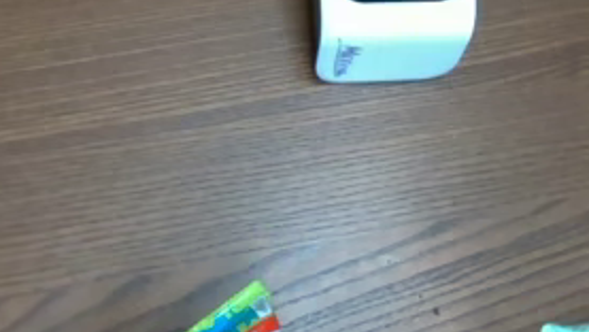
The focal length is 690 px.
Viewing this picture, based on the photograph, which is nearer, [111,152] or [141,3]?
[111,152]

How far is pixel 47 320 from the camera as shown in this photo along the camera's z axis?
0.382 m

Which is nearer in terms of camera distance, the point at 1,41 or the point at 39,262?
the point at 39,262

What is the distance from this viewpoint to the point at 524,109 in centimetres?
44.1

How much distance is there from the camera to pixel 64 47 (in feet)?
1.395

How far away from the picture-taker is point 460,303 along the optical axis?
405mm

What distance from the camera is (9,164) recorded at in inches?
15.89

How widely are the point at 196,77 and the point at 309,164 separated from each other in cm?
8.7

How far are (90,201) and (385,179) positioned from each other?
0.175 meters

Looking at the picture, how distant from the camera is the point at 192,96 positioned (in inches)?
16.69

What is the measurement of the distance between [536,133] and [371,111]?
108 mm

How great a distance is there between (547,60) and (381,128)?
0.124m

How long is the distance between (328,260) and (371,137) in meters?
0.081

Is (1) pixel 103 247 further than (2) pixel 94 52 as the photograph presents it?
No

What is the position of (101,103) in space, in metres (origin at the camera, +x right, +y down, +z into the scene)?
(-0.115, -0.037, 0.418)

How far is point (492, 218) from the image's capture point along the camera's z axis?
420mm

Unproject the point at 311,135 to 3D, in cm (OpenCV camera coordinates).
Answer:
(1.1, -1.8, 42.4)

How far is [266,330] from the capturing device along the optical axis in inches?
14.14

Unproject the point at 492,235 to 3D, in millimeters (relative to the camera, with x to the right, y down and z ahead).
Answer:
(121, 43, 417)

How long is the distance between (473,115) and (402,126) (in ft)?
0.153

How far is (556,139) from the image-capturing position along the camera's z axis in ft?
1.436
